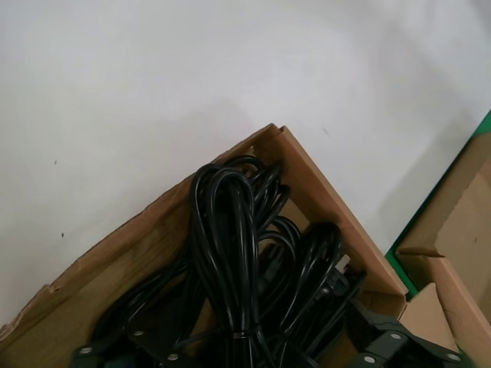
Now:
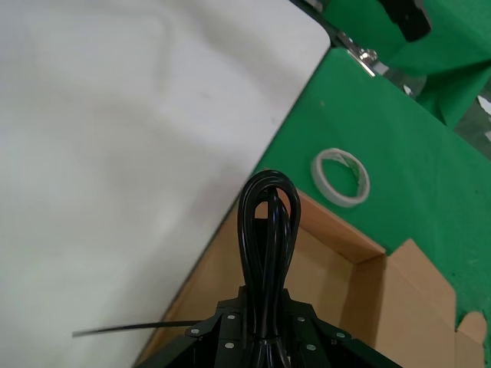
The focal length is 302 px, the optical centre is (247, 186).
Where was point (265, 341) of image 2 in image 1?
moved
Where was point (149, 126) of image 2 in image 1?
[419, 57]
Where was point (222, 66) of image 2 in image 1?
[471, 17]
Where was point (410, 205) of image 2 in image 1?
out of view
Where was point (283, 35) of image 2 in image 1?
out of view
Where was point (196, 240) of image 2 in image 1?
[440, 163]
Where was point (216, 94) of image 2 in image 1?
[464, 44]
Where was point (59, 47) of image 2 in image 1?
out of view
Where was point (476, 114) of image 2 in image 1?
out of view
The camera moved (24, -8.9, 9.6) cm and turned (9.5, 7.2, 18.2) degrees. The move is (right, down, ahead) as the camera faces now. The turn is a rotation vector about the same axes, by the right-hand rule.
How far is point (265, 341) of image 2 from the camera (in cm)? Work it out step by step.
Match in image 1: it moved, so can't triangulate
Depth ≈ 12.7 cm
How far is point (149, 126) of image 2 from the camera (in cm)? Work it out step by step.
Match in image 1: (419, 57)
Lens distortion: small
With the camera's turn undone = (419, 57) rotated by (-9.5, -7.2, -18.2) degrees = (328, 81)
Disparity in x = 328 - 149 = 179 px
Pixels from centre = 328 - 247 = 81 px
Depth = (focal length × move right - pixels from centre × move ahead) / disparity = (302 × 24 - 81 × 9.6) / 179 = (7248 - 777.6) / 179 = 6470.4 / 179 = 36.1 cm
